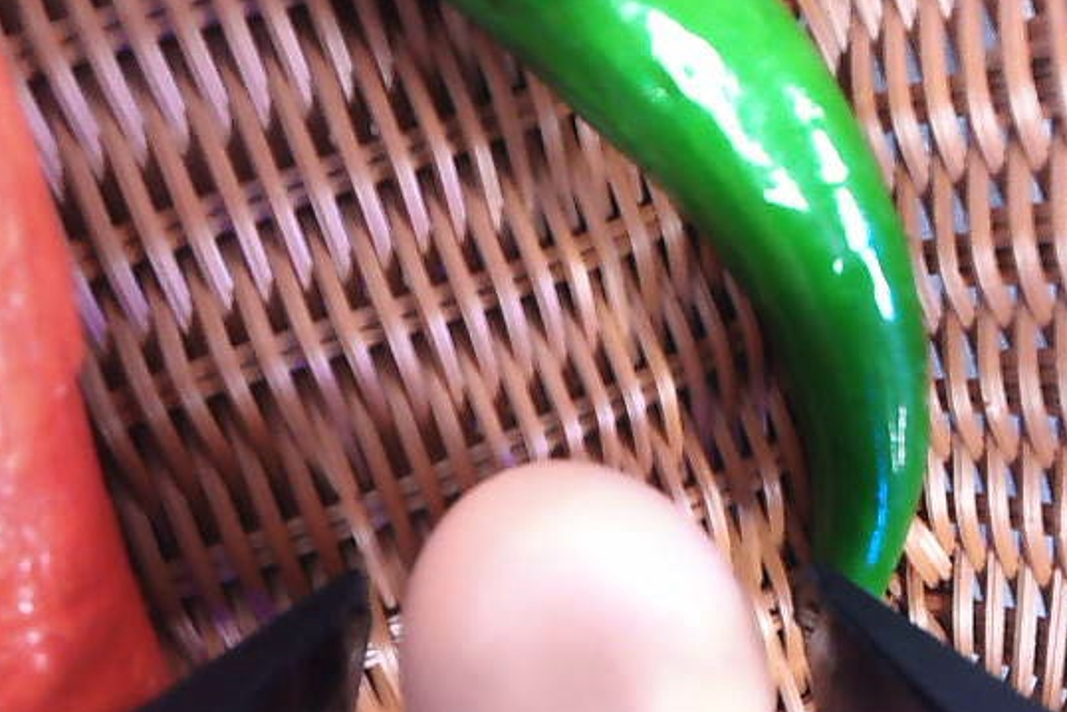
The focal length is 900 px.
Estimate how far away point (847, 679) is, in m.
0.10
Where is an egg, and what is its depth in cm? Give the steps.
Position in the image: (588, 689)
Endpoints: (399, 655), (762, 655)
Size in the image = 762 - 399 = 363 px
Actual size ≈ 4.2 cm
Depth = focal length * actual size / size in the image = 900 * 4.2 / 363 = 10.4 cm
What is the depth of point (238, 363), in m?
0.12
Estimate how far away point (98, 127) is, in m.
0.11
